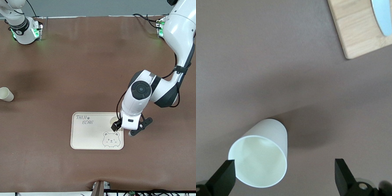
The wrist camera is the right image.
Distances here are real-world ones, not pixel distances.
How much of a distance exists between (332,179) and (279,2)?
30.2 cm

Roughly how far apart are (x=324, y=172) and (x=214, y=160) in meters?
0.202

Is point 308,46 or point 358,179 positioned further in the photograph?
point 358,179

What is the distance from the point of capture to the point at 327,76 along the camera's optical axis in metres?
0.255

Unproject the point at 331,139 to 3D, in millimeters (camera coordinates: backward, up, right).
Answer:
(-282, -70, 62)

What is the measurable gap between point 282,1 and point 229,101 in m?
0.172

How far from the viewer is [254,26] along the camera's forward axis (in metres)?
0.245

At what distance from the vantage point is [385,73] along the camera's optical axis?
0.810 feet

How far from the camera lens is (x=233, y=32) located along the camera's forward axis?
0.820 feet

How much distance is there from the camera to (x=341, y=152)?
28.6 centimetres

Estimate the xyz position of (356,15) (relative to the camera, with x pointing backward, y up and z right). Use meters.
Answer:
(-0.219, 0.108, 0.081)

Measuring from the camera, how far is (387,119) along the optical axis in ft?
0.868

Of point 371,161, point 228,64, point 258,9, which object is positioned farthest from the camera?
point 371,161

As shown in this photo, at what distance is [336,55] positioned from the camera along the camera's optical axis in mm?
247

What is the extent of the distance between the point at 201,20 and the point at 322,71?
195mm

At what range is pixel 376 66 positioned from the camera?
24.6 centimetres

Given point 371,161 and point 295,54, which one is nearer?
point 295,54

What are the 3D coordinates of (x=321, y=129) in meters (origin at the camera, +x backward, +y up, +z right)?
(-0.279, -0.053, 0.045)

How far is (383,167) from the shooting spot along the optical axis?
0.287 meters

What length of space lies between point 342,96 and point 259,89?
0.433 ft

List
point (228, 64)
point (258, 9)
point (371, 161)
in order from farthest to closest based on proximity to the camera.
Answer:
point (371, 161) > point (228, 64) > point (258, 9)

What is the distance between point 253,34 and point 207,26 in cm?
7.1
